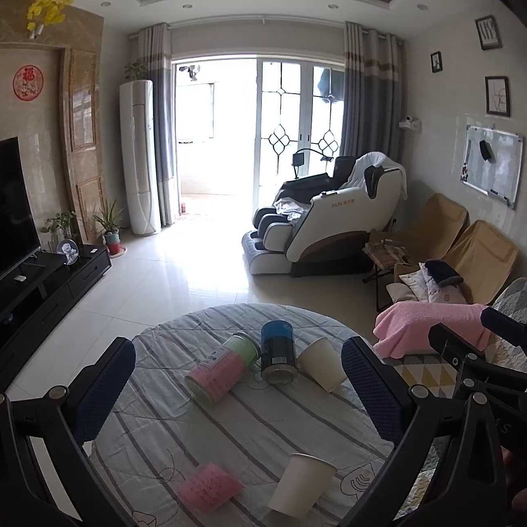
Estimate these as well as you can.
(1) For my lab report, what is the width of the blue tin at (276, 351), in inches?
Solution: 2.4
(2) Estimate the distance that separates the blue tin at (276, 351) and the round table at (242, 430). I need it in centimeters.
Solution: 15.1
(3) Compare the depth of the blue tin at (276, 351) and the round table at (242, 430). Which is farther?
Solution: blue tin
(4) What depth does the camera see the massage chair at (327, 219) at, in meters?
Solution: 1.699
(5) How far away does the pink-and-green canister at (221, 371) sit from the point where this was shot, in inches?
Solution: 14.9
